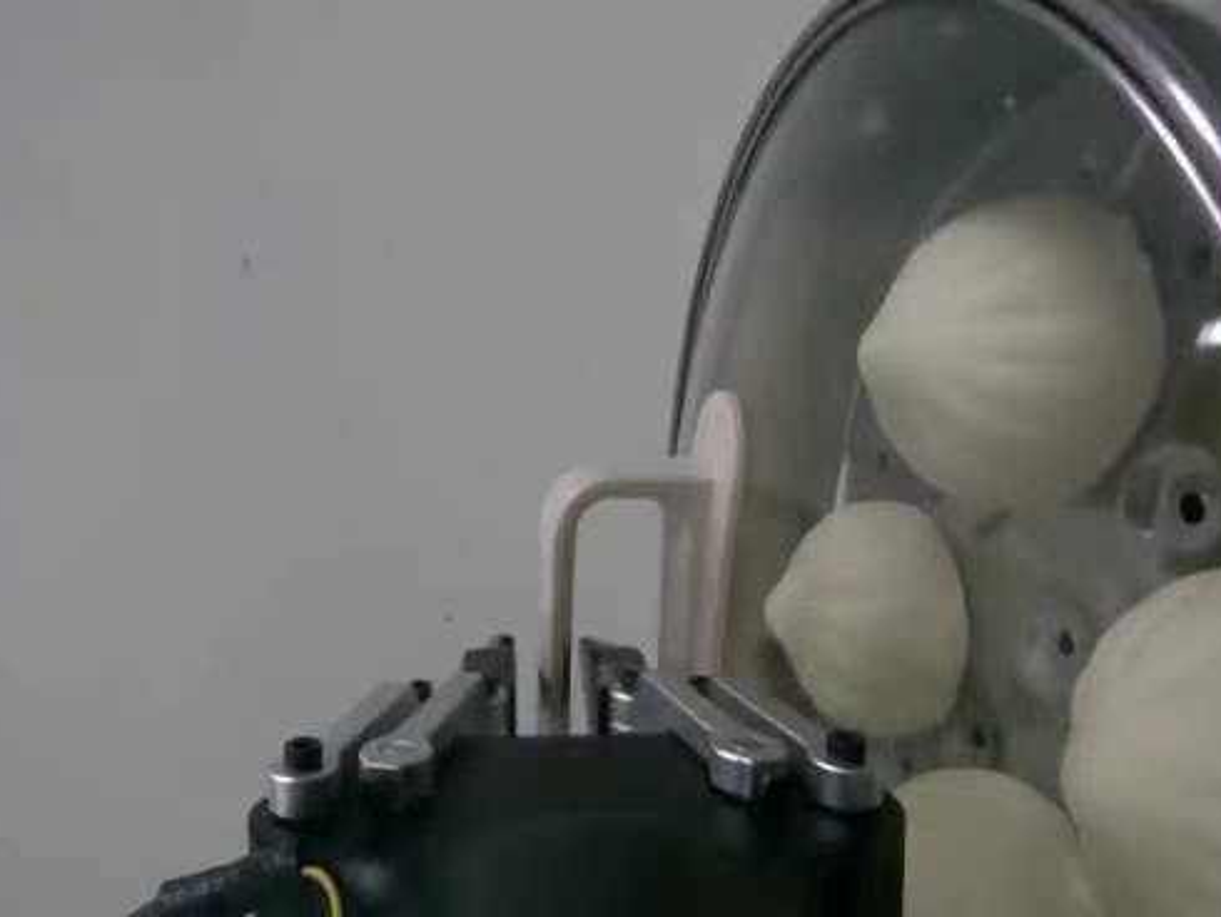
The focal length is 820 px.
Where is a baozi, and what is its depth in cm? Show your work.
Location: (868, 616)
Edge pixels: (824, 519), (929, 728)
Size in pixels = √((929 − 824)² + (728 − 519)²) = 234 px
Physical size ≈ 7.0 cm
Distance from the camera = focal length × physical size ÷ size in pixels = 820 × 7.0 ÷ 234 = 24.5 cm
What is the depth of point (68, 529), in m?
0.532
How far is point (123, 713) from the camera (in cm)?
53.8
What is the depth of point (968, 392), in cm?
19.5
